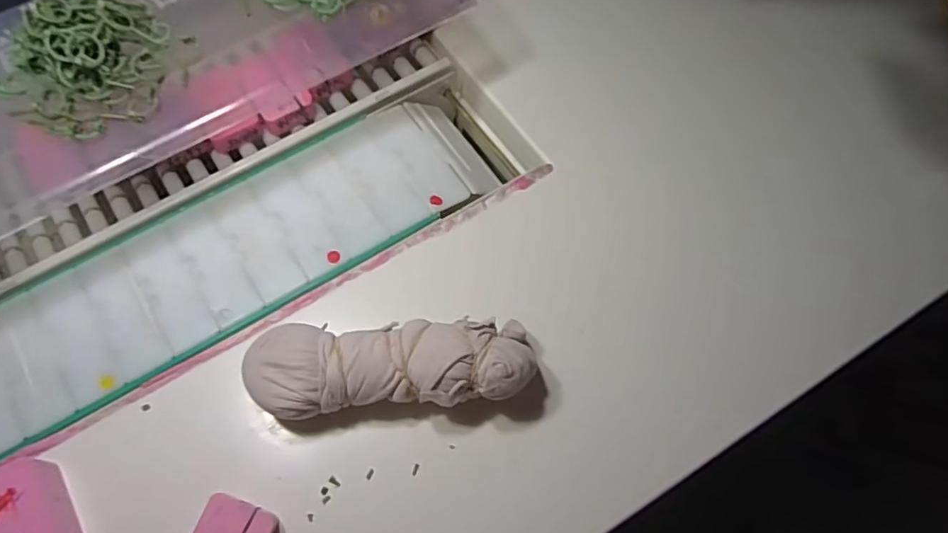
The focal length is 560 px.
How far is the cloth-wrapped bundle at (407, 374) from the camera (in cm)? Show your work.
Endpoints: (241, 374), (539, 365)
Actual span ≈ 20.5 cm
Span in the image = √((539 − 241)² + (374 − 365)²) = 298 px
Depth = focal length × actual span ÷ span in the image = 560 × 20.5 ÷ 298 = 38.5 cm
